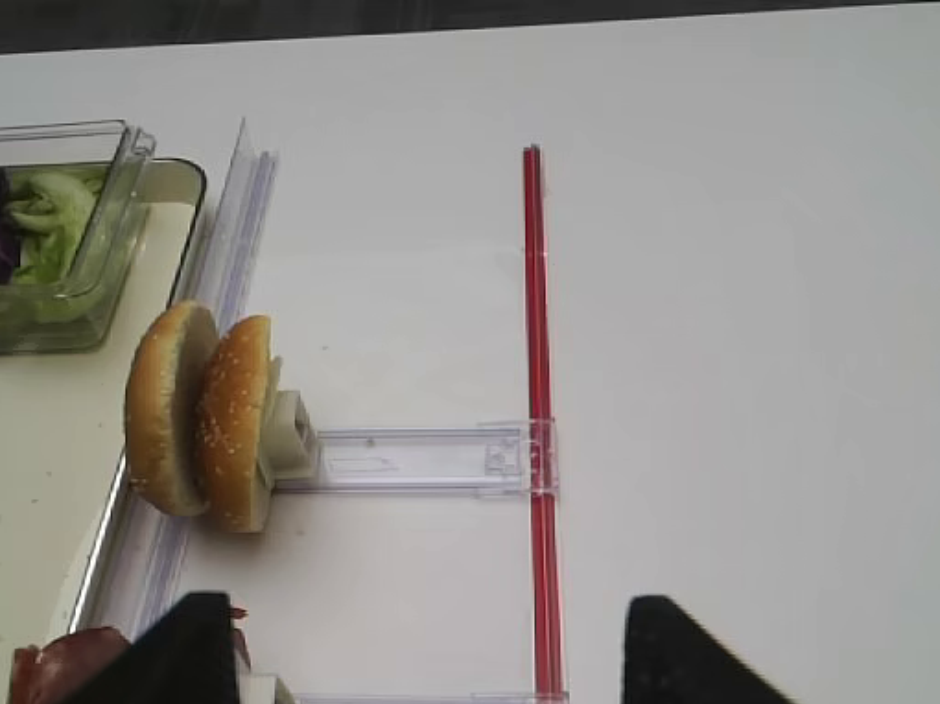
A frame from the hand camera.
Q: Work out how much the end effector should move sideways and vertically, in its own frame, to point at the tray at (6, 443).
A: Left 20.0 cm; down 9.7 cm.
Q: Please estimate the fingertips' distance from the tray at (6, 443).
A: Approx. 37.2 cm.
